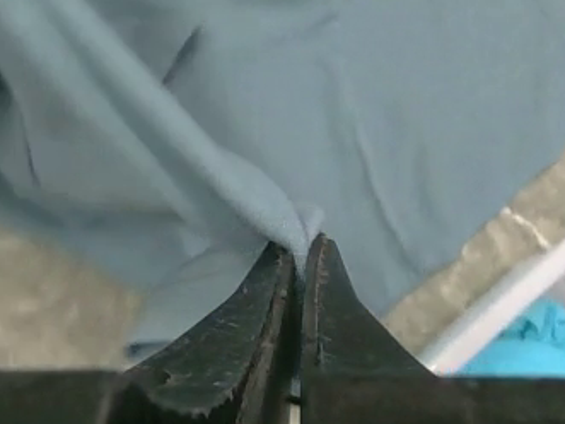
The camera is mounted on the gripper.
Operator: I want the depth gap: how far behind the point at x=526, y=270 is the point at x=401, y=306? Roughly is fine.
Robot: 83 mm
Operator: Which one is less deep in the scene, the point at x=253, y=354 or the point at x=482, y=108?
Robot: the point at x=253, y=354
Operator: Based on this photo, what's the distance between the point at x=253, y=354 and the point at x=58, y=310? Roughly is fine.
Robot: 315 mm
